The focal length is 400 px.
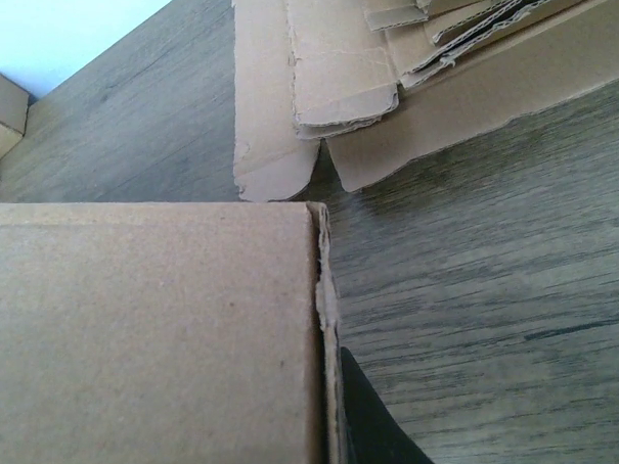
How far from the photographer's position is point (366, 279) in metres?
0.182

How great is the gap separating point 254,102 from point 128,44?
26.4 cm

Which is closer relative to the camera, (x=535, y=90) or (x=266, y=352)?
(x=266, y=352)

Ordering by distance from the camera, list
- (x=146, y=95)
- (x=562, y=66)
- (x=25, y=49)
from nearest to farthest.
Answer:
(x=562, y=66) → (x=146, y=95) → (x=25, y=49)

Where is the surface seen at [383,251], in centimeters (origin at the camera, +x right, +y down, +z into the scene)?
(3.4, 0.9, 18.3)

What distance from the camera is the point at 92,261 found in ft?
0.248

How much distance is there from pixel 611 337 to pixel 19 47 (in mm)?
630

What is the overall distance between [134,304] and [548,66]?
17.3cm

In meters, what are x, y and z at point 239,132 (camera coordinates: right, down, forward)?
(-0.046, -0.066, 0.264)

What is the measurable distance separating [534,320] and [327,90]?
0.153m

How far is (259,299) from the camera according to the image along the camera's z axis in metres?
0.071

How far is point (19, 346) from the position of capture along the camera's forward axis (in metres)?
0.068

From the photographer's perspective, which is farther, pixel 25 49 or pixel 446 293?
pixel 25 49

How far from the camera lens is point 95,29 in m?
0.466

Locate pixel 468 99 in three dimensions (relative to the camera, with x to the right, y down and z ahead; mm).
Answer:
(68, -57, 171)

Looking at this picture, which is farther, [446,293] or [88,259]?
[446,293]

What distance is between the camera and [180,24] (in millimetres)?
387

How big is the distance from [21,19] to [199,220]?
0.539 m

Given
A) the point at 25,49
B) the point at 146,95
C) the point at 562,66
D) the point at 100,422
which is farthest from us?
the point at 25,49

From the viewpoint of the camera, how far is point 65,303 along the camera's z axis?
0.235 feet

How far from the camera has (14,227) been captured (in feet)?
0.257

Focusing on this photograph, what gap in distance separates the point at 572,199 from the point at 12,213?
0.175 m

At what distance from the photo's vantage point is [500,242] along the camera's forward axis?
0.158 metres
